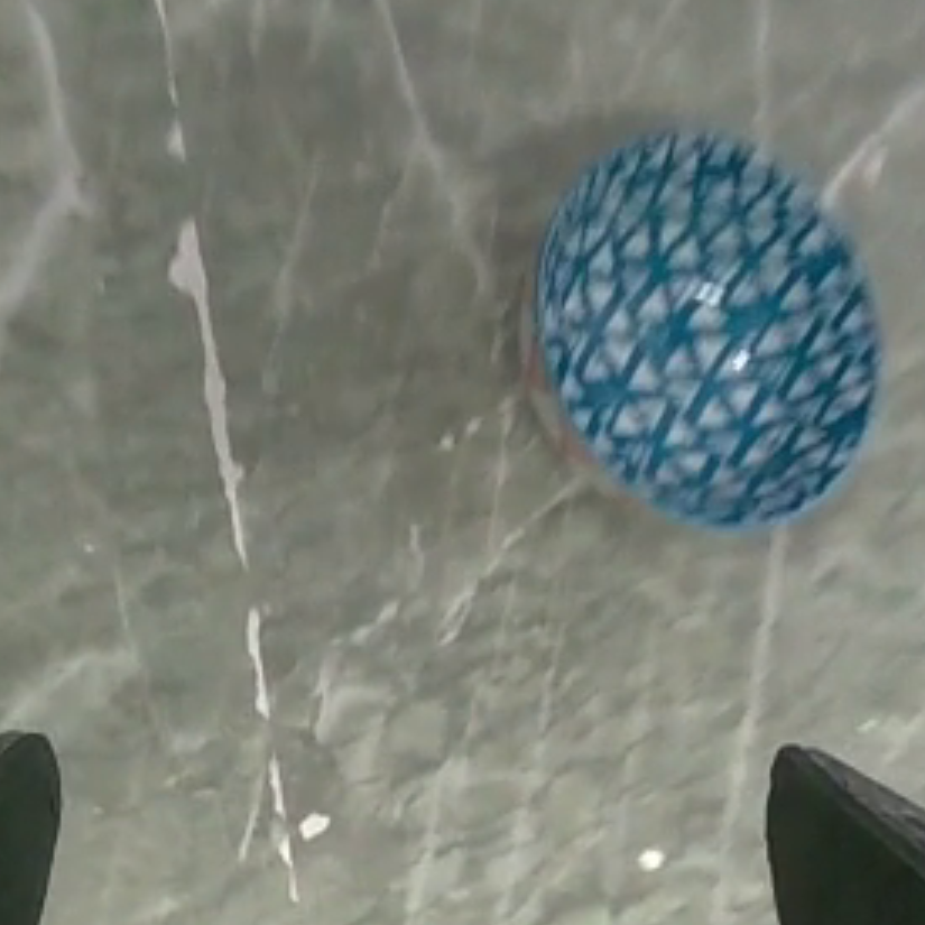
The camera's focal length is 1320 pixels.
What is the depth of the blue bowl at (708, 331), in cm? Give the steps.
Real size: about 11.7 cm
Opposite edges: (673, 132), (739, 527)
Apparent size = sqrt((739 - 673)^2 + (527 - 132)^2) = 400 px
Distance = focal length * real size / apparent size = 1320 * 11.7 / 400 = 38.6 cm
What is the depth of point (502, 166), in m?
0.421
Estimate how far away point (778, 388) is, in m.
0.403
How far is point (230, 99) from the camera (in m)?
0.388
